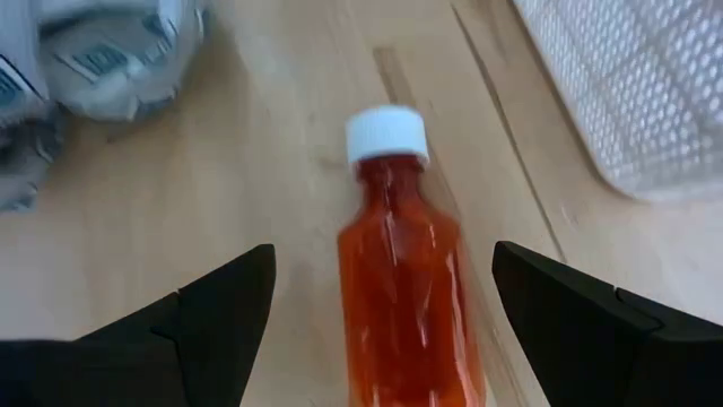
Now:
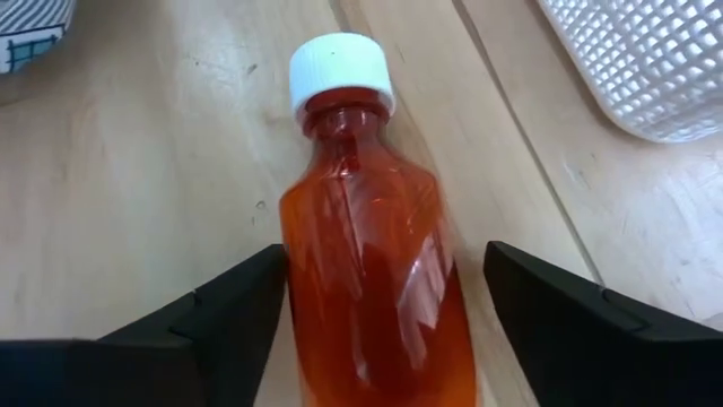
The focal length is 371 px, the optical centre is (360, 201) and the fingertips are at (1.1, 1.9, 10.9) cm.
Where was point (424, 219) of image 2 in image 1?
[446, 257]
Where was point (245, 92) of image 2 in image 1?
[306, 137]
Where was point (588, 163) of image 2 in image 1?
[581, 209]
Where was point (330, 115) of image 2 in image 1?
[379, 172]
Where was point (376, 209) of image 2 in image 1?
[412, 248]
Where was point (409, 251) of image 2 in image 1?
[435, 282]
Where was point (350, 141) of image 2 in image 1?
[394, 193]
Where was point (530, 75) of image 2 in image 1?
[540, 136]
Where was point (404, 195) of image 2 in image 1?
[433, 238]
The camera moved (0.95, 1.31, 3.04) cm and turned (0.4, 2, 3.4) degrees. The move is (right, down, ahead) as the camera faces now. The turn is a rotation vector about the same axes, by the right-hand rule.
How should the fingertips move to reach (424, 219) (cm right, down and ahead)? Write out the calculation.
Match in image 1: (446, 257)
Lens distortion: small
With the camera's turn undone = (446, 257) rotated by (-0.4, -2, -3.4) degrees = (436, 254)
Shift in y = 254 - 219 = 35 px
Pixels from centre = 254 - 201 = 53 px
Depth = (focal length * move down - pixels from centre * move ahead) / shift = (371 * 1.31 - 53 * 3.04) / 35 = (486.01 - 161.12) / 35 = 324.89 / 35 = 9.3 cm
Right of the camera = (x - centre x) * depth / focal length = (424 - 360) * 9.3 / 371 = 1.6 cm
Down from the camera = (y - centre y) * depth / focal length = (219 - 201) * 9.3 / 371 = 0.5 cm
From the fingertips = (right, down, depth) - fingertips = (1.6, 0.5, 9.3) - (1.1, 1.9, 10.9) = (0.5, -1.4, -1.6) cm
Between the fingers? no
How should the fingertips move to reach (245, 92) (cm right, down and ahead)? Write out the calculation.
Match in image 1: (306, 137)
Lens distortion: small
With the camera's turn undone = (306, 137) rotated by (-0.4, -2, -3.4) degrees = (289, 143)
Shift in y = 143 - 92 = 51 px
Pixels from centre = 143 - 201 = -58 px
Depth = (focal length * move down - pixels from centre * move ahead) / shift = (371 * 1.31 - (-58) * 3.04) / 51 = (486.01 - (-176.32)) / 51 = 662.33 / 51 = 13.0 cm
Right of the camera = (x - centre x) * depth / focal length = (245 - 360) * 13.0 / 371 = -4.0 cm
Down from the camera = (y - centre y) * depth / focal length = (92 - 201) * 13.0 / 371 = -3.8 cm
From the fingertips = (right, down, depth) - fingertips = (-4.0, -3.8, 13.0) - (1.1, 1.9, 10.9) = (-5.1, -5.7, 2.1) cm
Between the fingers? no
